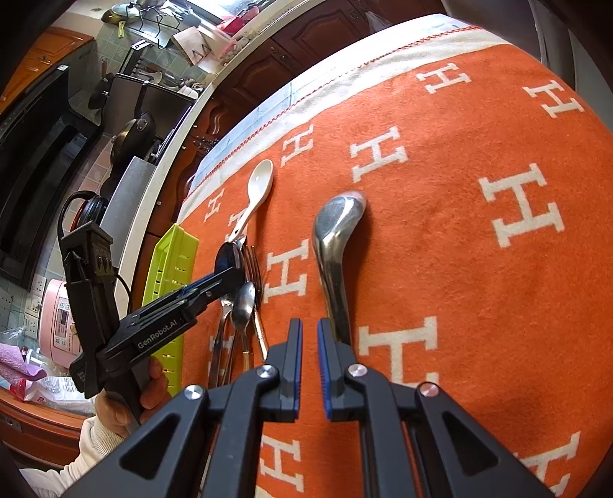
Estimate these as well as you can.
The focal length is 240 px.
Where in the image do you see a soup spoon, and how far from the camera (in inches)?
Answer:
335,245, 5 in
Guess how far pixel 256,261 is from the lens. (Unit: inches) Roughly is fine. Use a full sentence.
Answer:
By my estimate, pixel 256,261 is 8 in from the camera.
